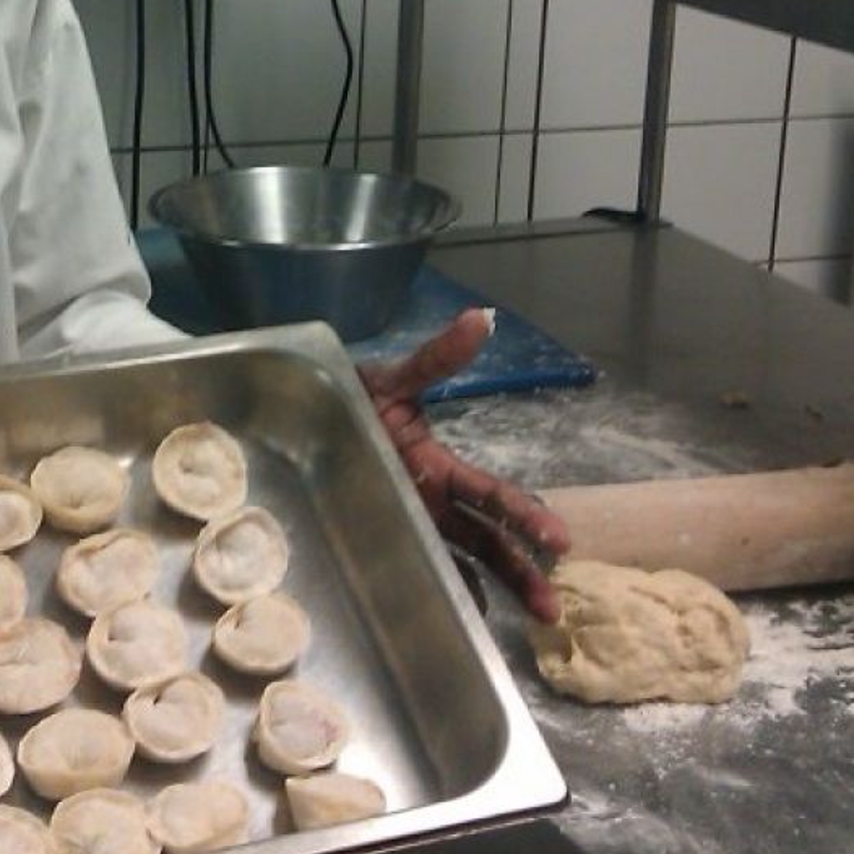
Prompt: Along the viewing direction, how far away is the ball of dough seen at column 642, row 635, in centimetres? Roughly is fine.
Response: Looks like 178 centimetres.

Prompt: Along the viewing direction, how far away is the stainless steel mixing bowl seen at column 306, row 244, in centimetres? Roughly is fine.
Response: Looks like 232 centimetres.

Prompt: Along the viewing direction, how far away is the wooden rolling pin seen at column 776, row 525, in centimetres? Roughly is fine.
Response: Looks like 192 centimetres.

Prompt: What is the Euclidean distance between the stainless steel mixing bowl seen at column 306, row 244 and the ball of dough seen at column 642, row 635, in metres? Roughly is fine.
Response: Around 0.62 metres.

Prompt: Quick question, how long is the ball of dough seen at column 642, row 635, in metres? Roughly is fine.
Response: 0.14 metres end to end.

